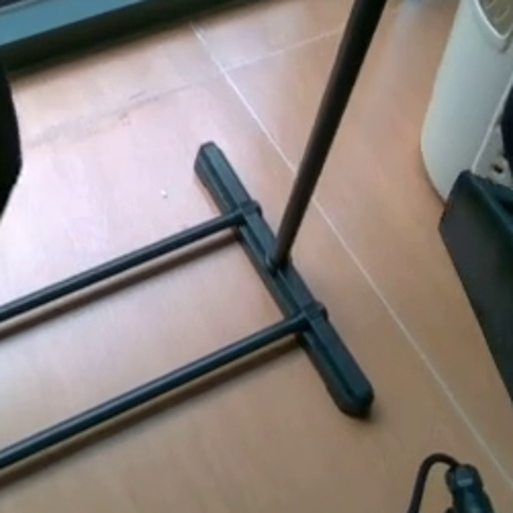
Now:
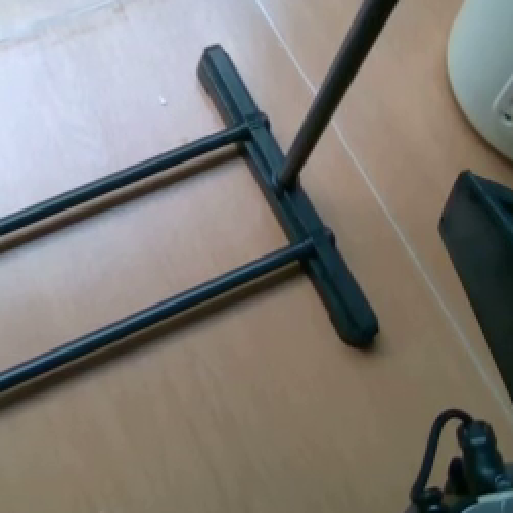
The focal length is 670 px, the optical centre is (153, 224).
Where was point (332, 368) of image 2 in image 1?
[330, 437]
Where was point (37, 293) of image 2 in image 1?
[48, 370]
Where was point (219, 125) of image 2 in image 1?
[215, 213]
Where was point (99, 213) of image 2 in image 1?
[106, 295]
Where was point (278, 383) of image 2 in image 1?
[280, 452]
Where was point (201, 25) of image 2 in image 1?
[197, 127]
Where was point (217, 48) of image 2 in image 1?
[211, 144]
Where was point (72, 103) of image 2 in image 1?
[81, 197]
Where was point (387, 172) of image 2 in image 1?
[373, 252]
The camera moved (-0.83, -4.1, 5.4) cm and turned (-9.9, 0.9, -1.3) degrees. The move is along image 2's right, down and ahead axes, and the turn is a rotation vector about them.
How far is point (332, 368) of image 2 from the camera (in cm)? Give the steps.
Match in image 1: (330, 437)
Lens distortion: small
With the camera's turn undone = (330, 437) rotated by (9.9, -0.9, 1.3) degrees = (309, 318)
Disparity in y = 318 − 368 = -50 px
Pixels from centre = 318 − 224 = 94 px
Depth = (focal length × move down − pixels from centre × move ahead) ÷ disparity = (670 × (-4.1) − 94 × 5.4) ÷ (-50) = (-2747 − 507.6) ÷ (-50) = -3254.6 ÷ (-50) = 65.1 cm
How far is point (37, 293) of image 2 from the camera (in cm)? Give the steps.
Match in image 1: (48, 370)
Lens distortion: small
With the camera's turn undone = (48, 370) rotated by (9.9, -0.9, 1.3) degrees = (38, 250)
Disparity in y = 250 − 293 = -43 px
Pixels from centre = 250 − 224 = 26 px
Depth = (focal length × move down − pixels from centre × move ahead) ÷ disparity = (670 × (-4.1) − 26 × 5.4) ÷ (-43) = (-2747 − 140.4) ÷ (-43) = -2887.4 ÷ (-43) = 67.1 cm
